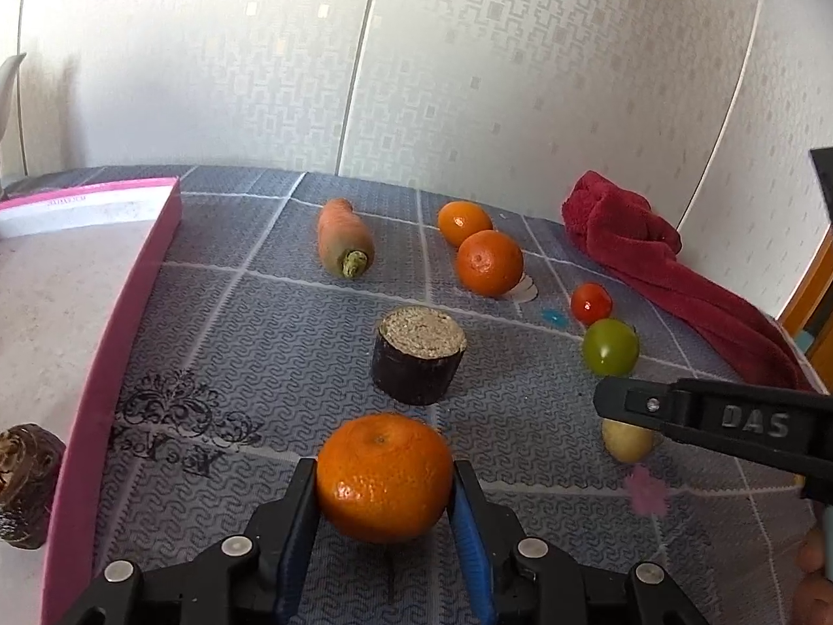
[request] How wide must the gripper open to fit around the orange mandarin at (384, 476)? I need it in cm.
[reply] About 3.7 cm.
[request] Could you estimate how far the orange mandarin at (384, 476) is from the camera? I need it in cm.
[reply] About 9.8 cm.
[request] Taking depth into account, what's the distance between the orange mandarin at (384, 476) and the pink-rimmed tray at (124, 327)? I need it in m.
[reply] About 0.120 m.
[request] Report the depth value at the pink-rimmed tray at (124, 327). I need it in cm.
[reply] About 13.8 cm.
